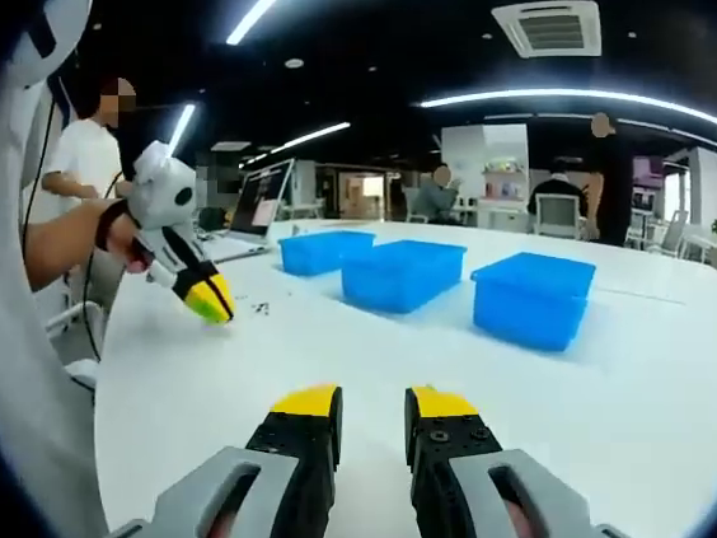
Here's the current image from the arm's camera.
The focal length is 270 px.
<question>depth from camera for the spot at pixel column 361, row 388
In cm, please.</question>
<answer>18.0 centimetres</answer>
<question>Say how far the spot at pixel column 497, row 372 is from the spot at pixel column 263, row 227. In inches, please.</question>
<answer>26.2 inches</answer>
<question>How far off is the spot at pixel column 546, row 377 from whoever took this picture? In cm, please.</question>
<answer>15.9 centimetres</answer>
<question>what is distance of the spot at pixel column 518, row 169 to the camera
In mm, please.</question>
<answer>3193 millimetres</answer>
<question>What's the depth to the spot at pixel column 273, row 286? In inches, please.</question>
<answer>16.1 inches</answer>
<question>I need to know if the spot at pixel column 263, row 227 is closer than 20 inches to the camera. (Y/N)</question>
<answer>N</answer>
